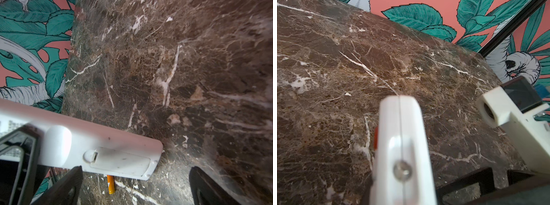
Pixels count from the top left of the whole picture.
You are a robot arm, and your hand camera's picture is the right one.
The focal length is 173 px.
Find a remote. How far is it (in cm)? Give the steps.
Location: (404, 168)
Endpoints: (372, 174), (430, 166)
Apparent size = sqrt((430 - 372)^2 + (174 - 166)^2) = 59 px
Actual size: about 2.3 cm
Distance = focal length * actual size / apparent size = 173 * 2.3 / 59 = 6.7 cm
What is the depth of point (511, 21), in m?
0.726
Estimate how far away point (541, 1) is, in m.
0.656
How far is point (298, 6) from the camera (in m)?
0.318
